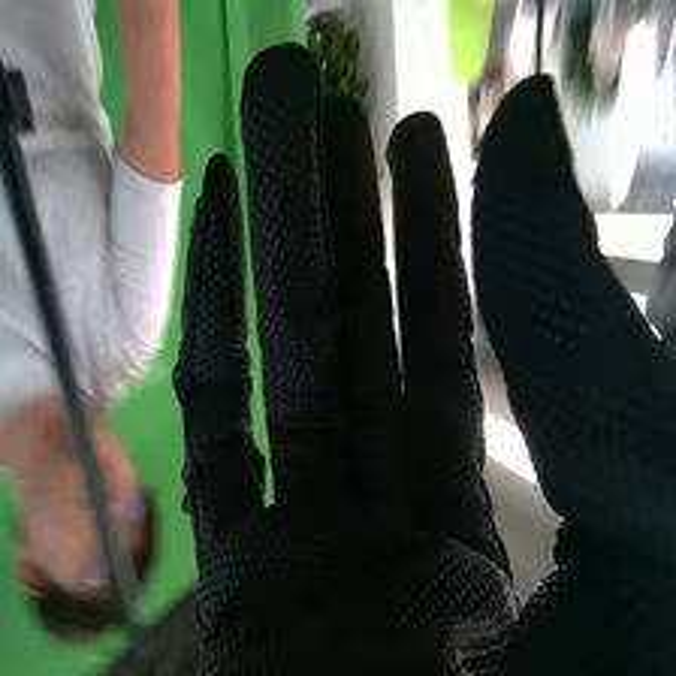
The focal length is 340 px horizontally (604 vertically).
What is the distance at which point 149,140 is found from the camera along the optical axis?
1.794ft

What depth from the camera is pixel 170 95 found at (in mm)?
546

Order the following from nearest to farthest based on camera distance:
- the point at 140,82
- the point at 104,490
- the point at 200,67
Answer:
1. the point at 104,490
2. the point at 140,82
3. the point at 200,67

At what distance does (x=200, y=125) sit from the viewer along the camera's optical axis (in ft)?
3.587

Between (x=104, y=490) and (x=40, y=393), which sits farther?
(x=40, y=393)

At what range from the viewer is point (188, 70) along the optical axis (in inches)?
40.99

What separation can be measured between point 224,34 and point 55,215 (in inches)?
29.69

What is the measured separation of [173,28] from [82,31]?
171 mm

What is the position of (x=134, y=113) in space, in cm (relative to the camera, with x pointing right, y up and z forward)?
(-32.7, 19.8, 53.5)

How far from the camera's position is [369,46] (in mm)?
2449

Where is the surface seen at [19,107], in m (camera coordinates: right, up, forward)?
(-0.286, 0.114, 0.302)

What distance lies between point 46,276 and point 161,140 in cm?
27.8

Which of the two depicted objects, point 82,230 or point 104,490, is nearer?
point 104,490

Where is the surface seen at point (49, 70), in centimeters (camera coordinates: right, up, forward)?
(-44.9, 22.9, 52.1)

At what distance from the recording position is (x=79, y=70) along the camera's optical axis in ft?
1.817

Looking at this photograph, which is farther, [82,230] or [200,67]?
[200,67]

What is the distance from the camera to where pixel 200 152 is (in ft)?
3.639

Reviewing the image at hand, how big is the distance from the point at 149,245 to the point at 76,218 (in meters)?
0.107

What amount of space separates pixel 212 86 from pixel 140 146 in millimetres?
623

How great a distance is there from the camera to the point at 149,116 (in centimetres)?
53.7

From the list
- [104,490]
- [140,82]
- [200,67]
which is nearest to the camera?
[104,490]

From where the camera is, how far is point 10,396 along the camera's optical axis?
0.533m

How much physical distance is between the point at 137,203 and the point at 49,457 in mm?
264
